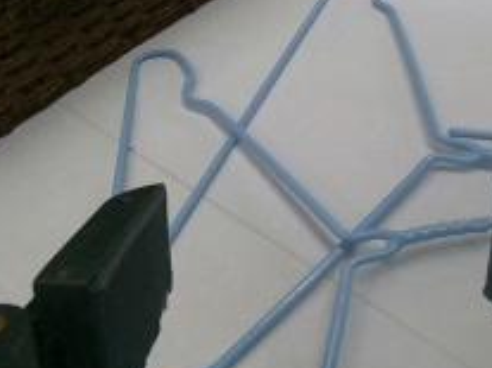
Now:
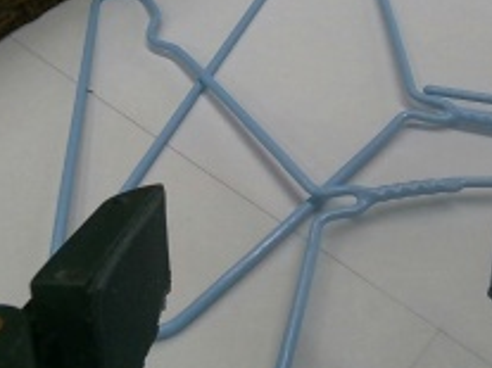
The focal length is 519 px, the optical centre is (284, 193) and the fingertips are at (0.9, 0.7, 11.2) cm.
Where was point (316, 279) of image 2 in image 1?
[349, 321]
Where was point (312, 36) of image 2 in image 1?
[338, 86]
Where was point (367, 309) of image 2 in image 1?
[402, 352]
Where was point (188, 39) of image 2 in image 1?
[221, 95]
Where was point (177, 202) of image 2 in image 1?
[213, 249]
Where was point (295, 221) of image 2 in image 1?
[328, 267]
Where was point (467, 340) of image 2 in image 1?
out of view
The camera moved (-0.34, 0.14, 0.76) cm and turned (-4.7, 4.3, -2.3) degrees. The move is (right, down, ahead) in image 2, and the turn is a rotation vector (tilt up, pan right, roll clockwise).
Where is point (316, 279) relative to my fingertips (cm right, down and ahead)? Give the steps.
Match in image 1: (349, 321)
Lens distortion: small
Corrected for the turn = (349, 321) rotated by (4.7, -4.3, 2.3) degrees = (305, 278)
Disparity in x = 305 - 316 = -11 px
Pixels from centre = 305 - 284 = 21 px
Depth = (focal length * move right - pixels from centre * move ahead) / disparity = (519 * (-0.34) - 21 * 0.76) / (-11) = (-176.46 - 15.96) / (-11) = -192.42 / (-11) = 17.5 cm
Right of the camera = (x - centre x) * depth / focal length = (316 - 284) * 17.5 / 519 = 1.1 cm
Down from the camera = (y - centre y) * depth / focal length = (279 - 193) * 17.5 / 519 = 2.9 cm
From the fingertips = (right, down, depth) - fingertips = (1.1, 2.9, 17.5) - (0.9, 0.7, 11.2) = (0.2, 2.2, 6.3) cm
Between the fingers? no
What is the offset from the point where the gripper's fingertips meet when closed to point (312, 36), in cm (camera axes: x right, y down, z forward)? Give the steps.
Match in image 1: (338, 86)
Lens distortion: small
Corrected for the turn = (338, 86) rotated by (4.7, -4.3, 2.3) degrees = (305, 43)
Disparity in x = 305 - 312 = -7 px, too small to triangulate
Estimated depth: about 26.8 cm
Right of the camera = (x - centre x) * depth / focal length = (312 - 284) * 26.8 / 519 = 1.4 cm
Down from the camera = (y - centre y) * depth / focal length = (36 - 193) * 26.8 / 519 = -8.1 cm
From the fingertips = (right, down, depth) - fingertips = (1.4, -8.1, 26.8) - (0.9, 0.7, 11.2) = (0.5, -8.8, 15.6) cm
Between the fingers? no
